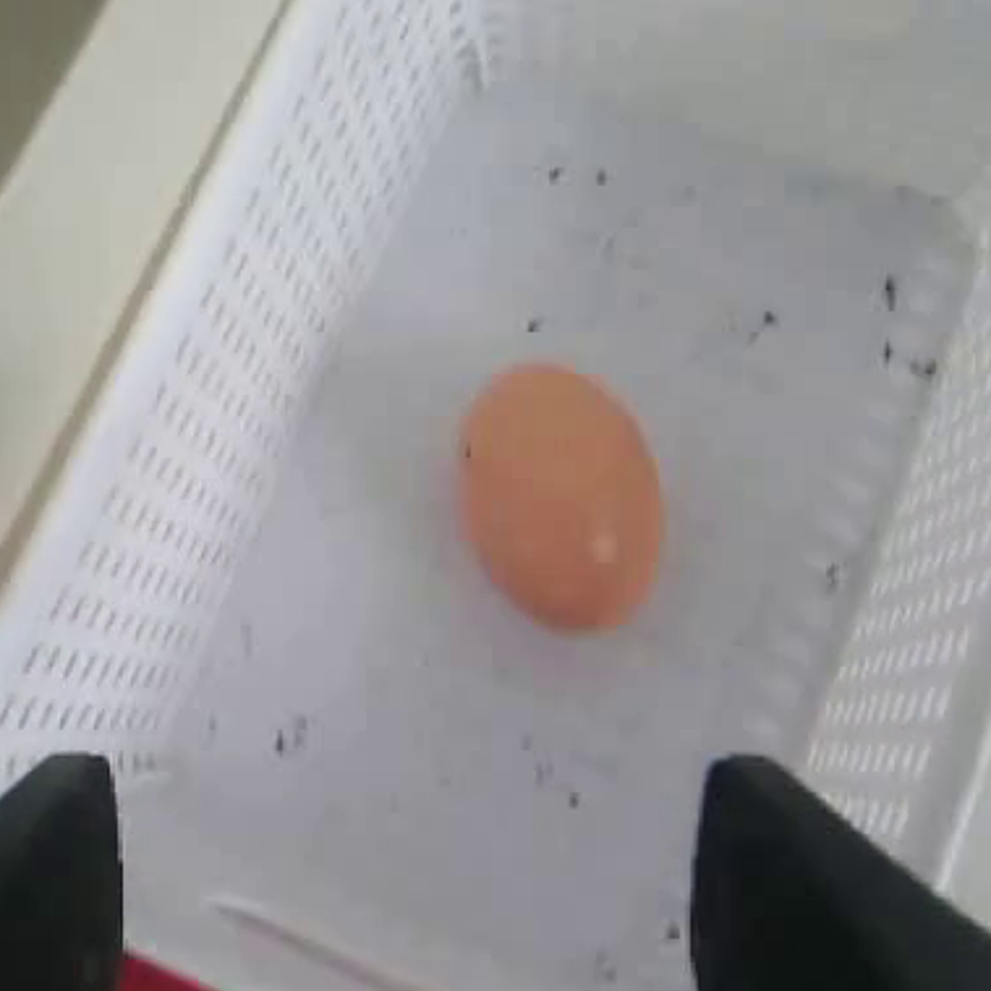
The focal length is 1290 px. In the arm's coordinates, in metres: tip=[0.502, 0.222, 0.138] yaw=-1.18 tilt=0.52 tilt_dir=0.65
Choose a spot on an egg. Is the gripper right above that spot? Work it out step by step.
Egg: pixel (563, 498)
Going straight down, the gripper lands at: (492, 749)
Gap right in the picture ≈ 0.016 m
Gap up in the picture ≈ 0.054 m
Picture right, in the arm's axes = (cos(yaw), sin(yaw)) = (cos(-1.18), sin(-1.18)) = (0.381, -0.925)
Picture up, in the arm's axes = (-sin(yaw), cos(yaw)) = (0.925, 0.381)
Move = gap right × picture right + gap up × picture up = 0.016 × (0.381, -0.925) + 0.054 × (0.925, 0.381) = (0.056, 0.006) m
Goal = tip + move = (0.502, 0.222) + (0.056, 0.006) = (0.558, 0.228) m
Distance to move = √(0.056² + 0.006²) = 0.056 m
Lined up (within 0.02 m)? 0.056 ≥ 0.02, so no
